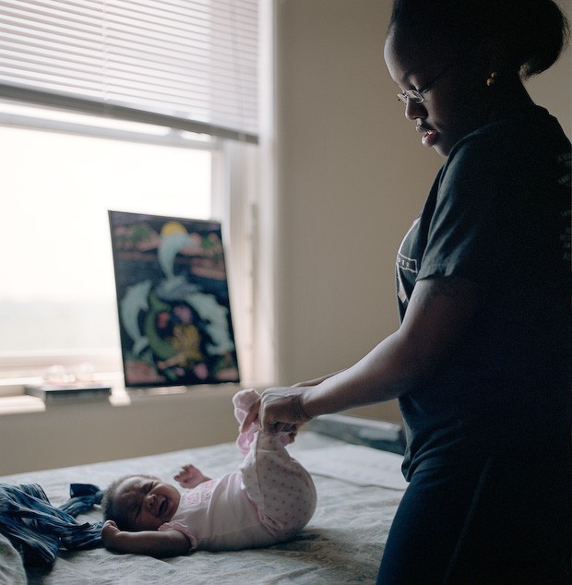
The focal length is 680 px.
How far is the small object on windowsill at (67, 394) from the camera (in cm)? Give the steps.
Edges: (25, 394), (111, 393)
True span: about 30.8 cm
Apparent span = sqrt((111 - 25)^2 + (394 - 393)^2) = 86 px
Depth = focal length * true span / apparent span = 680 * 30.8 / 86 = 243.5 cm
